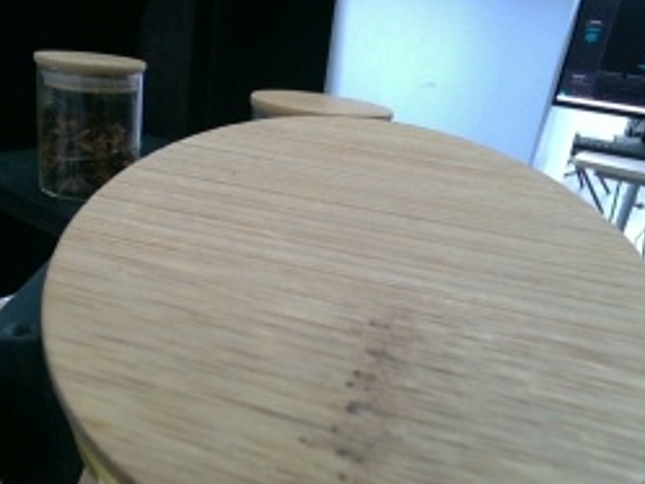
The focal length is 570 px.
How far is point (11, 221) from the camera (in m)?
1.415
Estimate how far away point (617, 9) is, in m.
1.560
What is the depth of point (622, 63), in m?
1.581
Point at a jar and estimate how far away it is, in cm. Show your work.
Location: (89, 84)
Opposite edges: (37, 125), (138, 125)
Span in the image = 138 - 37 = 101 px
True span ≈ 6.1 cm
Depth = focal length * true span / span in the image = 570 * 6.1 / 101 = 34.4 cm
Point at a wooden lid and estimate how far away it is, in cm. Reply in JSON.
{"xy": [273, 102], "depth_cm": 25.3}
